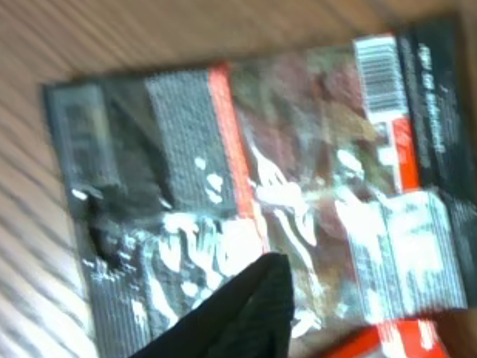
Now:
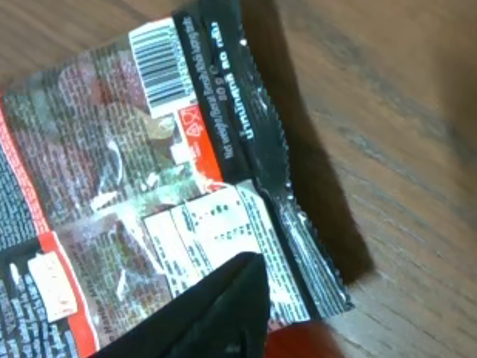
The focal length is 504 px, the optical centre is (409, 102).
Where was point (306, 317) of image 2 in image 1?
[464, 305]
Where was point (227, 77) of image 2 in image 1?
[429, 97]
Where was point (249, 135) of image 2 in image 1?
[440, 149]
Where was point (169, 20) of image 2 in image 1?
[390, 39]
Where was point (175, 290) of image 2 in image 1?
[357, 270]
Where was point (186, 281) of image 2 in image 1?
[372, 263]
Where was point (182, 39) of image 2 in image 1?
[401, 58]
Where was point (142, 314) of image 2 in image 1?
[325, 283]
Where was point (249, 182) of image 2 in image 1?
[436, 189]
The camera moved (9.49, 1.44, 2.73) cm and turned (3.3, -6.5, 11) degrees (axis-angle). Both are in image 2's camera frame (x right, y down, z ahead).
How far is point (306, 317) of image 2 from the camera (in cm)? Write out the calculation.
Same point in image 1: (464, 305)
Lens distortion: small
Without the rotation = (464, 305) rotated by (-3.3, 6.5, -11) degrees = (568, 324)
Parallax in x = 568 - 306 = 262 px
Pixels from centre = 568 - 409 = 159 px
Depth = (focal length × move right - pixels from centre × move ahead) / parallax = (504 × 9.49 - 159 × 2.73) / 262 = (4782.96 - 434.07) / 262 = 4348.89 / 262 = 16.6 cm
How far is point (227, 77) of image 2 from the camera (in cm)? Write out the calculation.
Same point in image 1: (429, 97)
Lens distortion: small
Without the rotation = (429, 97) rotated by (-3.3, 6.5, -11) degrees = (488, 117)
Parallax in x = 488 - 227 = 261 px
Pixels from centre = 488 - 409 = 79 px
Depth = (focal length × move right - pixels from centre × move ahead) / parallax = (504 × 9.49 - 79 × 2.73) / 261 = (4782.96 - 215.67) / 261 = 4567.29 / 261 = 17.5 cm
